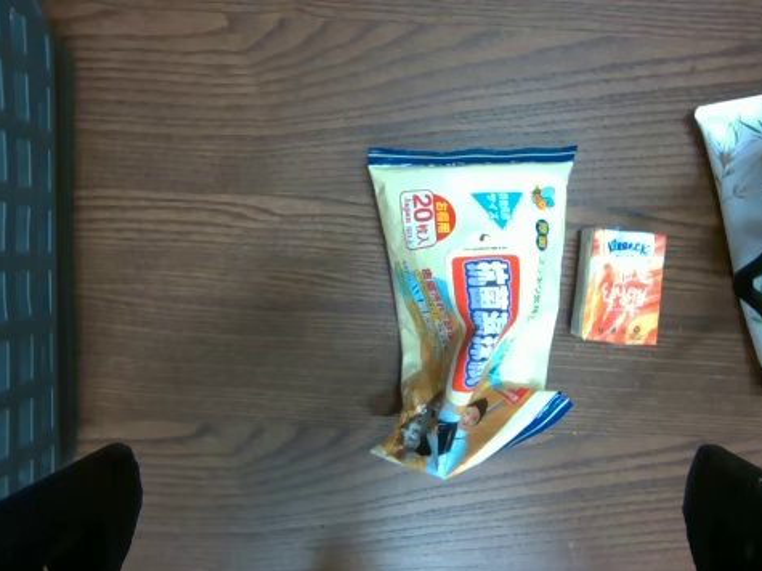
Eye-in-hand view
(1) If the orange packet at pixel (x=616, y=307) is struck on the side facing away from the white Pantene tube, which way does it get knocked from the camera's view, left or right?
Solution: right
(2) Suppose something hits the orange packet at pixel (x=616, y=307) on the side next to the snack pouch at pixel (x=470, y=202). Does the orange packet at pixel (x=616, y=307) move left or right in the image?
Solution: right
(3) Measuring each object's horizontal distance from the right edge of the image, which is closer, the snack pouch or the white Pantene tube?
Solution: the white Pantene tube
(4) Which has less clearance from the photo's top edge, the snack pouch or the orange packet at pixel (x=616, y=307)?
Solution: the snack pouch
